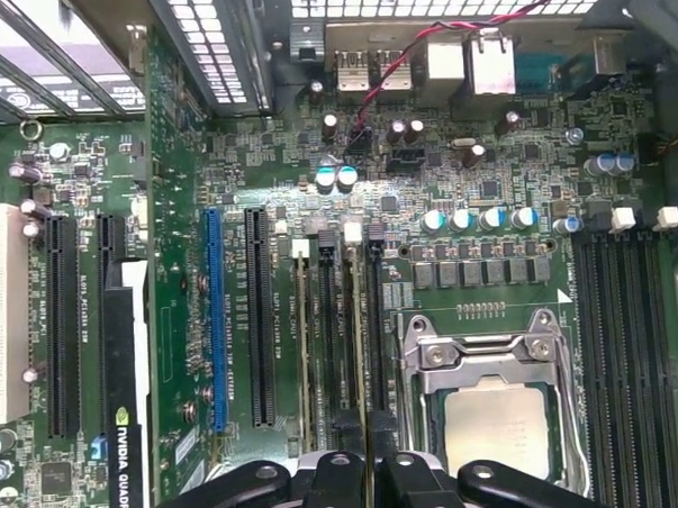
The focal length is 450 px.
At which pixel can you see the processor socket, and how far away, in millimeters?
(490, 415), 185 millimeters

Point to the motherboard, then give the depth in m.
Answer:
(482, 153), 0.190 m

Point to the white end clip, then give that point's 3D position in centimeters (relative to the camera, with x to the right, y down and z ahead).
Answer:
[352,232], at (0.5, -0.9, 17.7)

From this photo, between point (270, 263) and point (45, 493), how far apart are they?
0.433 ft

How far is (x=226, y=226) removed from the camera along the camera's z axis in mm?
193

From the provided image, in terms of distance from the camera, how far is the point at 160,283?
124 mm

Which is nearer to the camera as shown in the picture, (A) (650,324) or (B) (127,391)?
(B) (127,391)

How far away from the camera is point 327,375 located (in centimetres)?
18.8

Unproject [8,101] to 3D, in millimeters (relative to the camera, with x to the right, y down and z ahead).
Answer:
(-130, -60, 173)

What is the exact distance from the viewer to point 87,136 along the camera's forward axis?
193 mm

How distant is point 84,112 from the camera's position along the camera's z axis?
0.187m

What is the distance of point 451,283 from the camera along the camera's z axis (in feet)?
0.623

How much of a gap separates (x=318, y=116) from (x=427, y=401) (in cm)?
13.3

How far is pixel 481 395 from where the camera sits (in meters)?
0.186

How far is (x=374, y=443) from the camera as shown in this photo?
0.444 feet

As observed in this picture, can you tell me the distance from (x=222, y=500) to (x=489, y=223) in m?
0.148

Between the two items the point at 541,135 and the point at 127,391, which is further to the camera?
the point at 541,135

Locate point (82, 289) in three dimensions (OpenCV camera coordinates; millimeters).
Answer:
(-109, 15, 186)

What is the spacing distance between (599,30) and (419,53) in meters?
0.072

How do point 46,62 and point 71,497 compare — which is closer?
point 46,62
